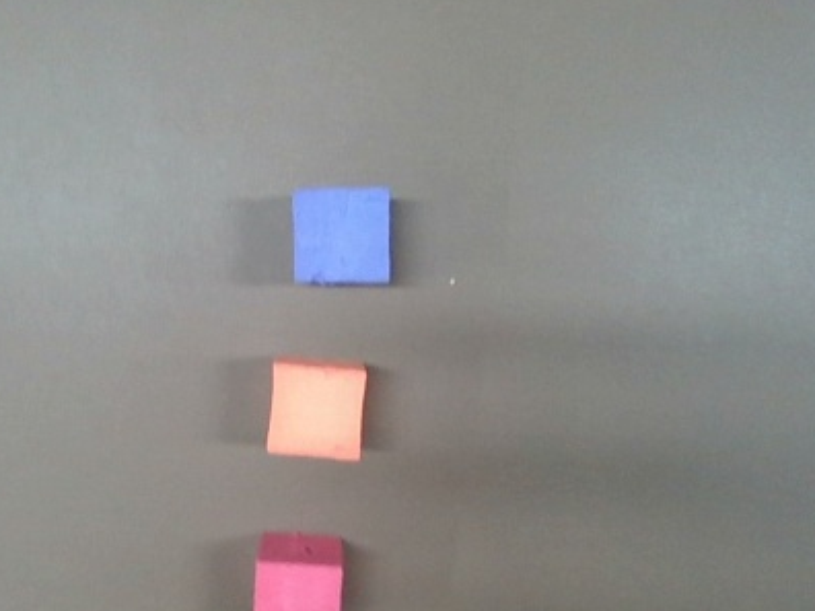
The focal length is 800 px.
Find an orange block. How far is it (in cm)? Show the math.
Pixel: (317, 398)
Edges: (313, 455), (321, 363)
Apparent size = √((321 - 313)² + (455 - 363)²) = 92 px
Actual size ≈ 6.2 cm
Depth = focal length · actual size / apparent size = 800 · 6.2 / 92 = 53.9 cm
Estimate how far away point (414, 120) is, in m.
0.551
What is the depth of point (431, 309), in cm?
57.5
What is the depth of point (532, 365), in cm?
58.2
